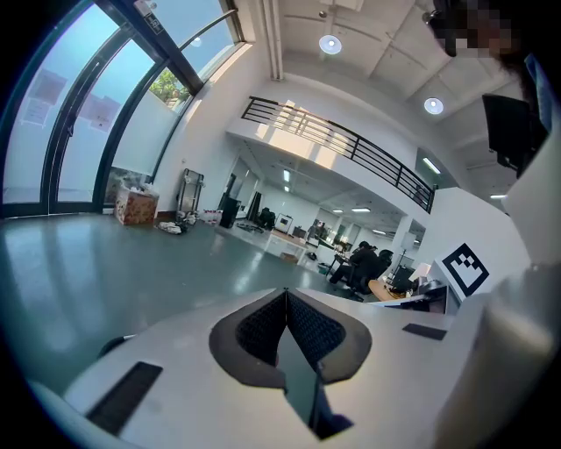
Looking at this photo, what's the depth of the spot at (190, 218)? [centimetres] Close to 252.0 centimetres.
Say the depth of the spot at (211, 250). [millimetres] Roughly 1957 millimetres from the viewpoint.
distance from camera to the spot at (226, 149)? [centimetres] 324.6 centimetres.
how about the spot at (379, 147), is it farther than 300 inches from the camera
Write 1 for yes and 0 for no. 0
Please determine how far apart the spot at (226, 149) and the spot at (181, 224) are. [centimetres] About 240.3 centimetres apart.
